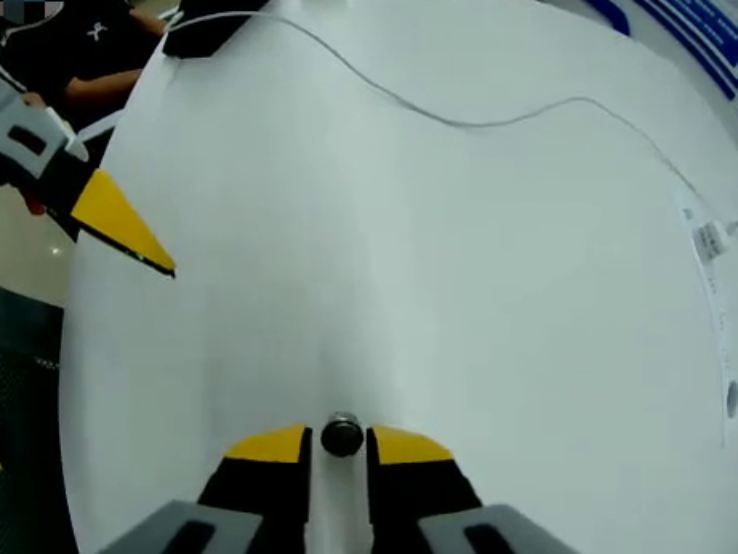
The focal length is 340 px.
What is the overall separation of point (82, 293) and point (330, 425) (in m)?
0.20

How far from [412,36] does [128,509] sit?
48.5 cm

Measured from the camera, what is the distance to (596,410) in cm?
17.3

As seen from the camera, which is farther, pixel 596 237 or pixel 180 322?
pixel 596 237

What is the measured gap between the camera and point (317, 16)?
1.029 ft

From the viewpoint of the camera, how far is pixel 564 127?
10.42 inches

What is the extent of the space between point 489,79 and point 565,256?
0.19 meters

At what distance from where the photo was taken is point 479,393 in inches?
6.93

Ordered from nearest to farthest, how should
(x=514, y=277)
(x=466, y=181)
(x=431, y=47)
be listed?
(x=514, y=277) < (x=466, y=181) < (x=431, y=47)

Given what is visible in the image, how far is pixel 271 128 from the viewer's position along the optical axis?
0.775ft

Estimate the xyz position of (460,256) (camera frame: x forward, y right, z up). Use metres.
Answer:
(0.205, 0.057, 0.012)

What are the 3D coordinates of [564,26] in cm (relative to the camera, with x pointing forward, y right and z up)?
(38.0, 34.2, 41.4)

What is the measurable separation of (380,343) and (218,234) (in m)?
0.12

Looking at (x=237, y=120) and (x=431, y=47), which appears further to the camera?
(x=431, y=47)

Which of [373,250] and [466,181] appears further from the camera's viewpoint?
[466,181]

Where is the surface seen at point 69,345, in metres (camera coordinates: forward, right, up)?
(0.163, -0.206, -0.050)

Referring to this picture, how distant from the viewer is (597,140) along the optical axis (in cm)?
26.5

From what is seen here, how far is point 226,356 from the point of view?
0.17m

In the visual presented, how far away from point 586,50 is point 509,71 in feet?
0.78

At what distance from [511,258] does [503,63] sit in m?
0.24

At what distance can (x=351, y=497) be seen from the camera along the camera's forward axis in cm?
15.1

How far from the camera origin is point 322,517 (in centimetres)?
14.5

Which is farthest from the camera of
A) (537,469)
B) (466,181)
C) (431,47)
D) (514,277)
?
(431,47)
